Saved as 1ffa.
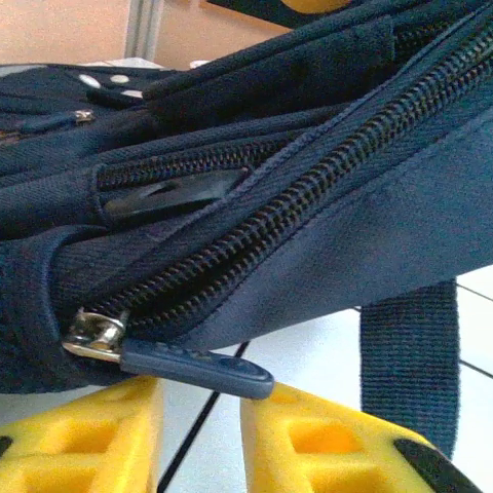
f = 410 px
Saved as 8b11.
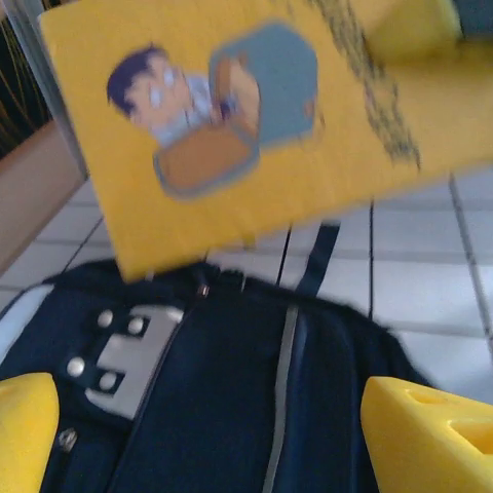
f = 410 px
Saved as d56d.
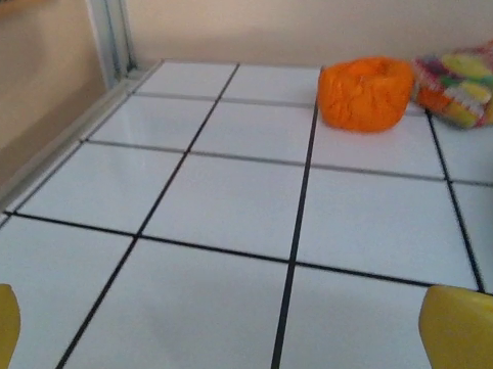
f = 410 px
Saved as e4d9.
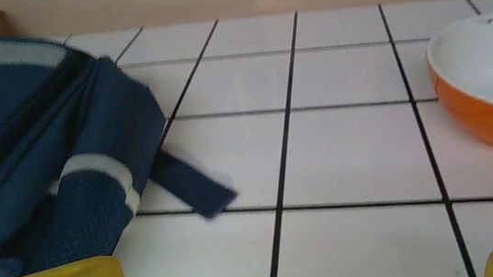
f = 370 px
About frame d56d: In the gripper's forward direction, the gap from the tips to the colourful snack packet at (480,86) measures 0.27 metres.
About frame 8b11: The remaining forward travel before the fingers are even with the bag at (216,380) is 0.17 metres.
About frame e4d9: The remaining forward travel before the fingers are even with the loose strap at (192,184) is 0.14 metres.
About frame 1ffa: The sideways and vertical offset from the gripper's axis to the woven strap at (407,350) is 0.05 metres to the right and 0.00 metres up.
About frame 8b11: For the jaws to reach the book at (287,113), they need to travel 0.04 metres to the right, 0.04 metres up and 0.14 metres forward.
